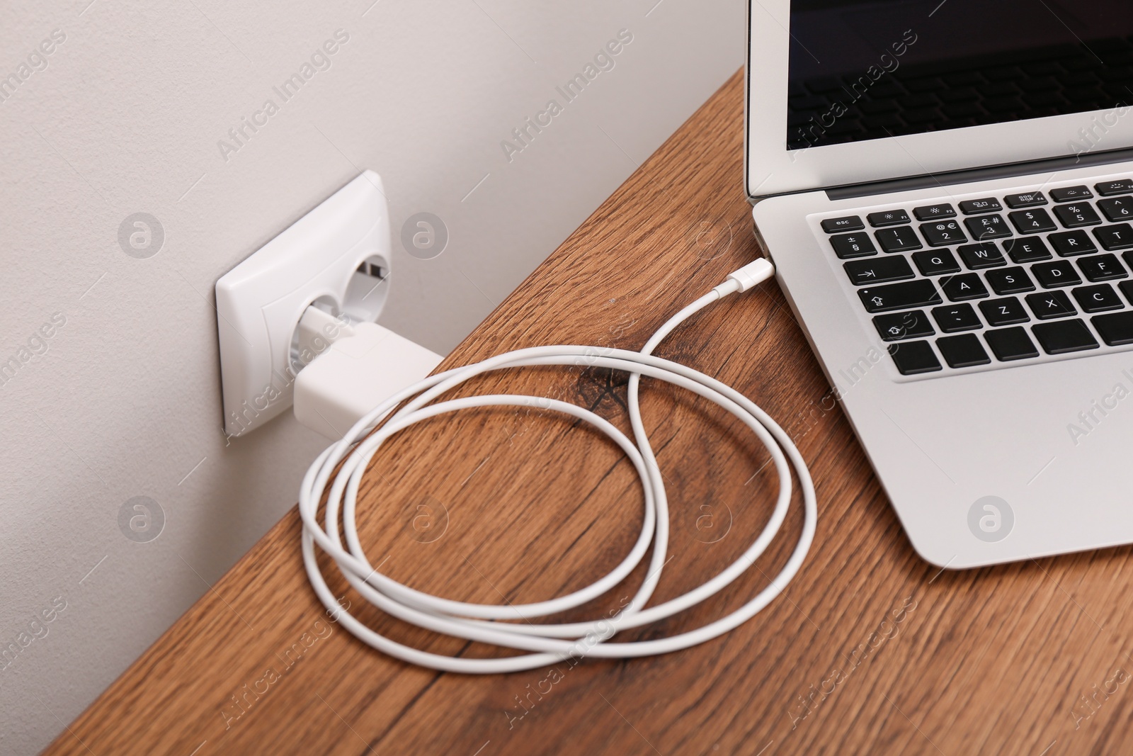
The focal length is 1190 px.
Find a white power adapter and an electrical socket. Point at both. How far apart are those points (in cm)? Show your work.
White power adapter: at (351, 370), depth ≈ 50.4 cm
Electrical socket: at (292, 285), depth ≈ 52.2 cm
Offset across the image ≈ 4.7 cm
Depth offset = 52.2 − 50.4 = 1.8 cm
Straight-line distance = √(offset across the image² + depth offset²) = √(4.7² + 1.8²) = 5.0 cm
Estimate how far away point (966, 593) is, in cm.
39.1
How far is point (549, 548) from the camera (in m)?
0.402
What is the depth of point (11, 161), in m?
0.399
